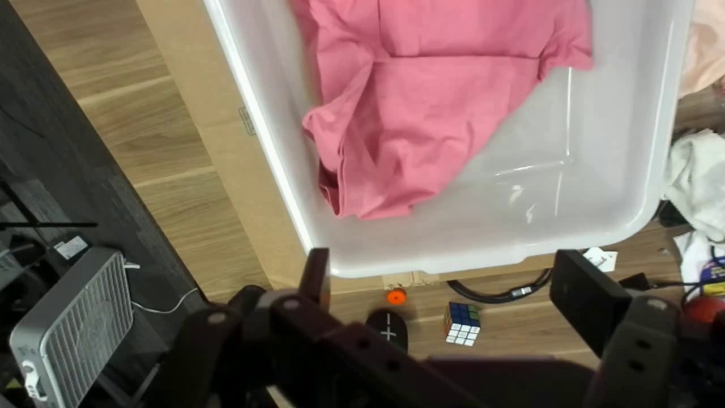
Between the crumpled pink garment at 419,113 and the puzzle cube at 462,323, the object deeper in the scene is the puzzle cube.
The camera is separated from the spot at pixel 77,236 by 1874 millimeters.
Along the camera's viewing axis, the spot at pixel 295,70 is 333 millimeters out.
